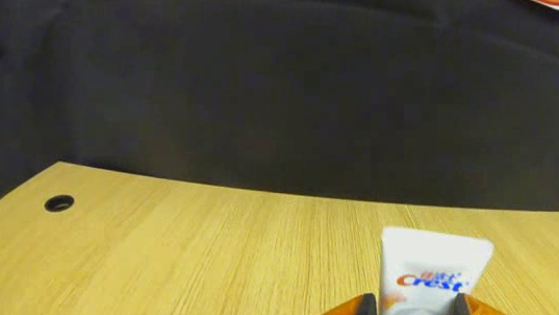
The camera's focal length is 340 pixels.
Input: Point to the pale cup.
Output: No pale cup visible
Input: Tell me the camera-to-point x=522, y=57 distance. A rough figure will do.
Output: Approx. 316 mm
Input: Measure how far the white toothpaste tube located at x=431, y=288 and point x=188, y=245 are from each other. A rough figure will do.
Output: Approx. 287 mm
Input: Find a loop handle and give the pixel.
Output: Not in frame
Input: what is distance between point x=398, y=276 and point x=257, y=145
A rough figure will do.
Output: Approx. 329 mm
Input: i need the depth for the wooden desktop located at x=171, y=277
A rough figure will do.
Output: Approx. 297 mm
